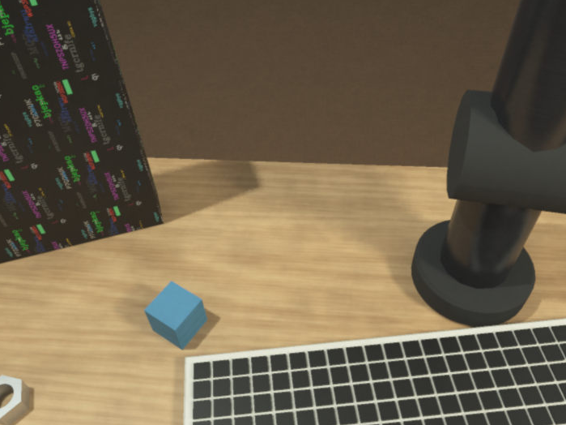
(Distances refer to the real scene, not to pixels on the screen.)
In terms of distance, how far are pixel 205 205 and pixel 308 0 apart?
2.121 meters

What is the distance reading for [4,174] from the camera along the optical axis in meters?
0.528

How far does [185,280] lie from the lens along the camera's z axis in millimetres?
596

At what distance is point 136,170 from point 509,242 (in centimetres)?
39.3

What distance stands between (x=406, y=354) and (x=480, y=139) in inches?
8.87

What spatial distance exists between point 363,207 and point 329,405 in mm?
265

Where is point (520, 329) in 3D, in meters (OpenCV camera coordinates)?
(0.238, 0.117, 0.527)

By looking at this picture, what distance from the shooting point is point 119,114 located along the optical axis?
1.698 ft

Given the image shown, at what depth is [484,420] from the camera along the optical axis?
0.470 m

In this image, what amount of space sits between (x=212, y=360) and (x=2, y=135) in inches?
11.90

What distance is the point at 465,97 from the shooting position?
448mm

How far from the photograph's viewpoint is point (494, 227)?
46.9cm

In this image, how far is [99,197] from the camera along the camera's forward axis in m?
0.589

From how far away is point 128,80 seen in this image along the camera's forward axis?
2107 mm

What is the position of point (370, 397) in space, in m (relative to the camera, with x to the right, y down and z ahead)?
(0.081, 0.172, 0.485)

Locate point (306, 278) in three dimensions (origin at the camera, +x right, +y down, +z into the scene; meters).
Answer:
(0.027, 0.075, 0.594)

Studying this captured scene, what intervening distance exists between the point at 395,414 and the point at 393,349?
63 millimetres

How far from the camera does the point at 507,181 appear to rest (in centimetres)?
41.2
